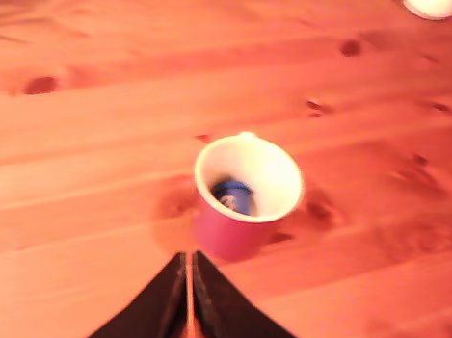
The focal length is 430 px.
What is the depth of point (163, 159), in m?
0.449
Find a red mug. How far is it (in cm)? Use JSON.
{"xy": [245, 195], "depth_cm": 38.5}
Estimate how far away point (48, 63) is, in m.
0.525
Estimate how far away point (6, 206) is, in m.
0.395
